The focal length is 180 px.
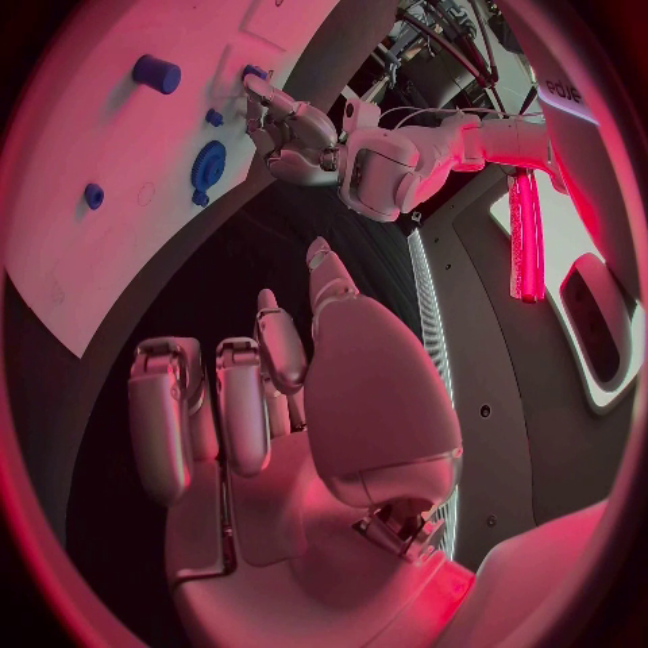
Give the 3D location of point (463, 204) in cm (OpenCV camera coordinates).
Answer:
(201.5, -133.4, 184.7)

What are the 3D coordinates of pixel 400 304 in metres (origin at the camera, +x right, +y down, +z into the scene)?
(0.763, -0.147, 1.609)

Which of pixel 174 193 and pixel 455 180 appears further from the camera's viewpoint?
pixel 455 180

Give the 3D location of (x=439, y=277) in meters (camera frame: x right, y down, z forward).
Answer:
(1.452, -0.450, 1.888)

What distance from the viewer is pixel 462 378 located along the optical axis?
1.24 metres

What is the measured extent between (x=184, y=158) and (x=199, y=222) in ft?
0.51

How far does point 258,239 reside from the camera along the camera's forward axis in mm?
697

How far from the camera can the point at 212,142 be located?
169 mm

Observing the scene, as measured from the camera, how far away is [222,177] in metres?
0.25

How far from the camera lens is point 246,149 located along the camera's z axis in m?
0.26

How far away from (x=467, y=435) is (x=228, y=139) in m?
1.76

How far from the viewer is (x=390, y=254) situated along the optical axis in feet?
6.11

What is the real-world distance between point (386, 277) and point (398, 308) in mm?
253

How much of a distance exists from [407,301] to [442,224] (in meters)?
1.34

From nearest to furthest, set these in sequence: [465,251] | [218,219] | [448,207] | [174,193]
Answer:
[174,193], [218,219], [465,251], [448,207]

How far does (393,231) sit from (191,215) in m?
2.57

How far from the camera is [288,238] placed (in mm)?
842

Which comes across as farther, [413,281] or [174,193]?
[413,281]

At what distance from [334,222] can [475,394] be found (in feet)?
5.13

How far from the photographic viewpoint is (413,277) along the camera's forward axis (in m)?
2.25

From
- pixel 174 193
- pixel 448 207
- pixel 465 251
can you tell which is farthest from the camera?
pixel 448 207

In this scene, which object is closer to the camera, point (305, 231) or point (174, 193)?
point (174, 193)

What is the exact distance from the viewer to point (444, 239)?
199.2 cm
